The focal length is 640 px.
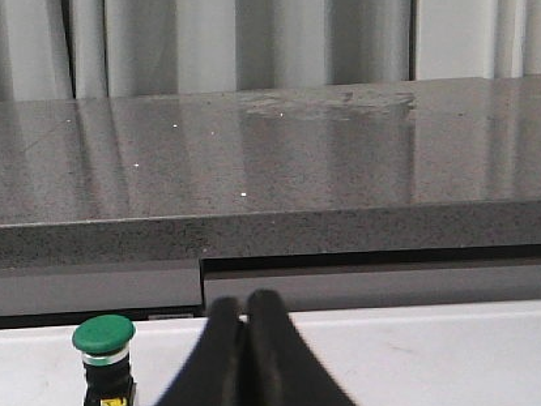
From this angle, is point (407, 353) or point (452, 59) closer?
point (407, 353)

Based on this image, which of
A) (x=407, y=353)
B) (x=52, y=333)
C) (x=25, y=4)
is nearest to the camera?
(x=407, y=353)

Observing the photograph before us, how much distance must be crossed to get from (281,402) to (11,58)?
44.84 inches

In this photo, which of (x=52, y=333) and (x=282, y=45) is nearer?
(x=52, y=333)

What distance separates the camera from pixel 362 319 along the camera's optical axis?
0.559 m

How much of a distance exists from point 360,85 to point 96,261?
709 millimetres

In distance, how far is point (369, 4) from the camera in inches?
43.79

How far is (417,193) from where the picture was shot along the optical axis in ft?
1.851

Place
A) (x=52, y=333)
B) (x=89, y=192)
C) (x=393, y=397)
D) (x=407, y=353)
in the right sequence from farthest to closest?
(x=89, y=192)
(x=52, y=333)
(x=407, y=353)
(x=393, y=397)

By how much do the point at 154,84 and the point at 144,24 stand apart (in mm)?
107

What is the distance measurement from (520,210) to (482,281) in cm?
7.3

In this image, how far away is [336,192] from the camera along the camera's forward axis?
577 millimetres

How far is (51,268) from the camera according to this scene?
545 mm

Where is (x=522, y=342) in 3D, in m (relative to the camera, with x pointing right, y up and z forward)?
(0.194, -0.107, 0.519)

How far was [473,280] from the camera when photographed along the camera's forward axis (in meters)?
0.574

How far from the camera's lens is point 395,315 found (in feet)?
1.852

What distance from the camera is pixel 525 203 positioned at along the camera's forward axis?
0.539 meters

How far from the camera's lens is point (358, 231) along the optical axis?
0.540 meters

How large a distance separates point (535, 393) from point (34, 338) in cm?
38.8

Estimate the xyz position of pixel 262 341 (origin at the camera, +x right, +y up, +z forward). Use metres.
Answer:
(-0.001, -0.020, 0.095)

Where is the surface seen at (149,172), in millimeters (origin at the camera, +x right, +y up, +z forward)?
(-125, 31, 659)

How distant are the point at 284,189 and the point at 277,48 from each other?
607 millimetres
